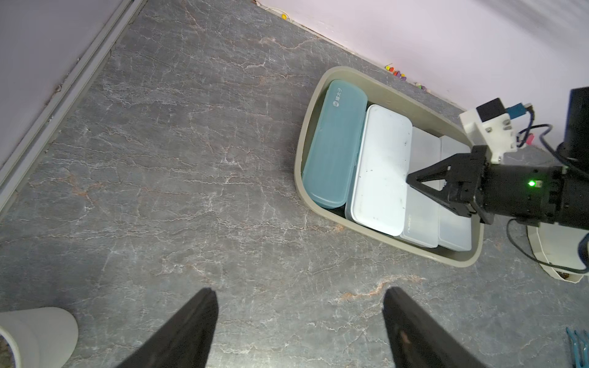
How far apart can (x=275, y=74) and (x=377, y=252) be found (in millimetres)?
358

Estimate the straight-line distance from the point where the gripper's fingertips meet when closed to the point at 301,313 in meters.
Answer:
0.24

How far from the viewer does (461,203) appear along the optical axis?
0.24 metres

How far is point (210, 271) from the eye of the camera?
283 millimetres

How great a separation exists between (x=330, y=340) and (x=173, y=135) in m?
0.37

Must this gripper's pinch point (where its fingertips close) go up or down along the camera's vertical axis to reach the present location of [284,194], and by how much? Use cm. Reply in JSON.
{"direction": "up", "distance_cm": 3.1}

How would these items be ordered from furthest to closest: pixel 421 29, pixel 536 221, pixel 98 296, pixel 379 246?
pixel 421 29 → pixel 379 246 → pixel 98 296 → pixel 536 221

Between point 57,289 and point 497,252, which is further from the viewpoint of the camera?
point 497,252

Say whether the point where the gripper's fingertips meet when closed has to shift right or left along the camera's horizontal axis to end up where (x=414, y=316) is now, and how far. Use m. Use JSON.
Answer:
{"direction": "right", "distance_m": 0.042}

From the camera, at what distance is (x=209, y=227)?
0.971 ft

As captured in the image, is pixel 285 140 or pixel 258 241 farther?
pixel 285 140

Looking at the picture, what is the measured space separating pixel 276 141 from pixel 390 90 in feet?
0.75

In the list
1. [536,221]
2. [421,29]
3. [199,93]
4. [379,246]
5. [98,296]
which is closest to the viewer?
[536,221]

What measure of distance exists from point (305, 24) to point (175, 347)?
1.802 feet

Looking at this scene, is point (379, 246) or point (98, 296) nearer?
point (98, 296)

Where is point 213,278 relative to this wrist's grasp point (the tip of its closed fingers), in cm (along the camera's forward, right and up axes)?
(18.6, -11.3, -7.3)

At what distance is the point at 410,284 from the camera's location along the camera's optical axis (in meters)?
0.36

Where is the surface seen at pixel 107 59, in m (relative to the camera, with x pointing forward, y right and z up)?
(0.315, -0.289, 0.175)

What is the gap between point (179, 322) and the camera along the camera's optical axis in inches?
2.85

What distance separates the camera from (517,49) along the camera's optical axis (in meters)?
0.42

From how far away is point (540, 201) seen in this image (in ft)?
0.67

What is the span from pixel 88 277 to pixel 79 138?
172 millimetres

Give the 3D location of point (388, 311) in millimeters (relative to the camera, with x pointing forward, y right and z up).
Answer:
(87, 38, -51)

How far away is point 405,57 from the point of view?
482 millimetres

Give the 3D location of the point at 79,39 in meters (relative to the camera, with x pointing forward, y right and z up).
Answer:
(0.329, -0.346, 0.212)

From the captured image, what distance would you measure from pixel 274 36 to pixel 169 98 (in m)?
0.23

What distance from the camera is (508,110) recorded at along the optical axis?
242 mm
